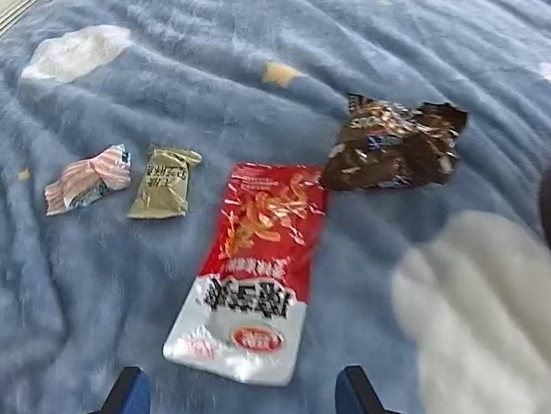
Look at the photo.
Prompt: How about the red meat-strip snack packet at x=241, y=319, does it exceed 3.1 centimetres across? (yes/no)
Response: yes

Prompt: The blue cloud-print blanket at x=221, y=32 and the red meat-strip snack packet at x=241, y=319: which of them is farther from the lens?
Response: the blue cloud-print blanket

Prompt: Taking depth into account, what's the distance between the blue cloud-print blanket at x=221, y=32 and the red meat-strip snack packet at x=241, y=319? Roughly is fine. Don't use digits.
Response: thirty centimetres

